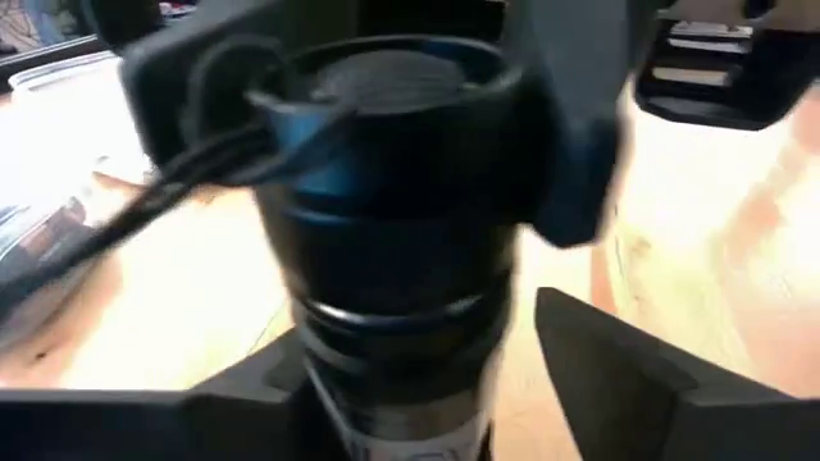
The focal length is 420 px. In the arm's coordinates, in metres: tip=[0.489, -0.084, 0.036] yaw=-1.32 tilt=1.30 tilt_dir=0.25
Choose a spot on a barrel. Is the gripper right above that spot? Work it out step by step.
Barrel: pixel (399, 334)
Spot straight below the gripper: (440, 430)
Error right in the picture ≈ -0.012 m
Error up in the picture ≈ -0.039 m, ignoring height (the point only appears above the landing spot because of the viewpoint)
Picture right, in the arm's axes = (cos(yaw), sin(yaw)) = (cos(-1.32), sin(-1.32)) = (0.248, -0.969)
Picture up, in the arm's axes = (-sin(yaw), cos(yaw)) = (0.969, 0.248)
Move = error right × picture right + error up × picture up = -0.012 × (0.248, -0.969) + (-0.039) × (0.969, 0.248) = (-0.041, 0.002) m
Goal = tip + move = (0.489, -0.084) + (-0.041, 0.002) = (0.448, -0.082) m
Distance to move = √((-0.041)² + 0.002²) = 0.041 m
Lined up (within 0.02 m)? 0.041 ≥ 0.02, so no
